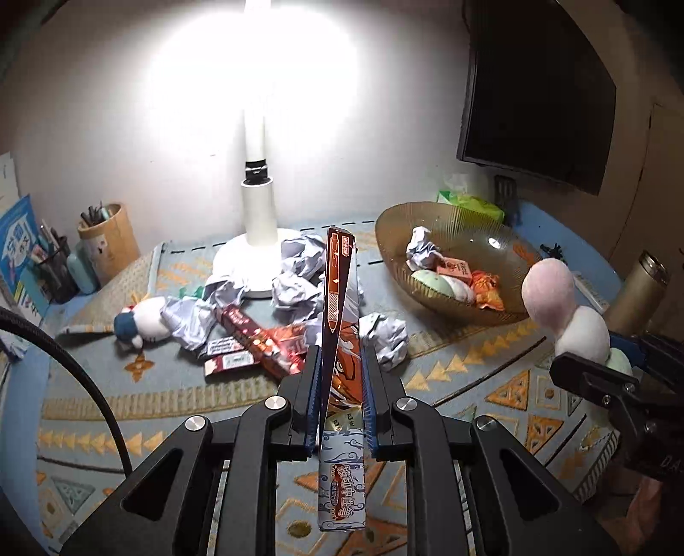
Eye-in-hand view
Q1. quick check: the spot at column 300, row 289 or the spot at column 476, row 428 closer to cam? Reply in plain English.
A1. The nearer one is the spot at column 476, row 428.

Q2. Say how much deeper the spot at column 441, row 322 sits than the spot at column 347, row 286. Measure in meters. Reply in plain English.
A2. Looks like 0.176 m.

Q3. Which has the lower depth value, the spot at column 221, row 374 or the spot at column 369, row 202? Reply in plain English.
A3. The spot at column 221, row 374 is closer to the camera.

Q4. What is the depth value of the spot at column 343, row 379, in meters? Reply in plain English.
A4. The spot at column 343, row 379 sits about 0.107 m away.

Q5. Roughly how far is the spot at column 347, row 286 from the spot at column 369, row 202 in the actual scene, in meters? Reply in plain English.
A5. Roughly 0.401 m.

